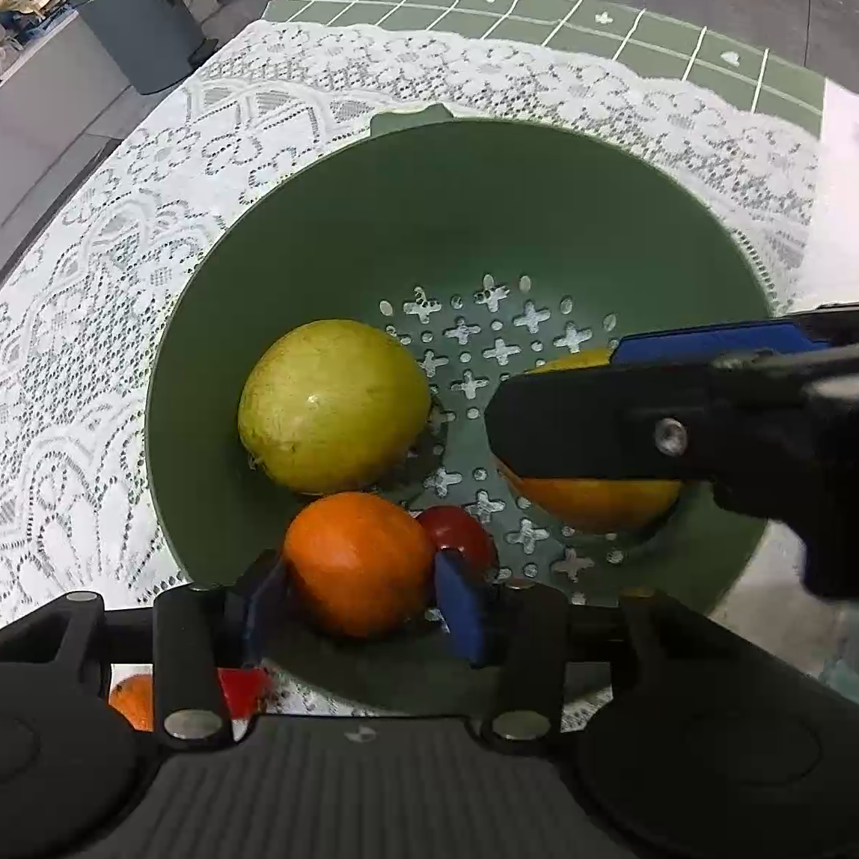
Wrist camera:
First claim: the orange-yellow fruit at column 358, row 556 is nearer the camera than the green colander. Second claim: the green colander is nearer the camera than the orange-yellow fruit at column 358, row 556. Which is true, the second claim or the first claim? the first claim
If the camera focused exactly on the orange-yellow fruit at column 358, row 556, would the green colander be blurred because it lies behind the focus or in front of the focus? behind the focus
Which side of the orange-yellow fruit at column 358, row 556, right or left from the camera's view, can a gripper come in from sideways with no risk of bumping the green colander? left
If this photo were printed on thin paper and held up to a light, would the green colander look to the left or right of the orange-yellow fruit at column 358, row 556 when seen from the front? right
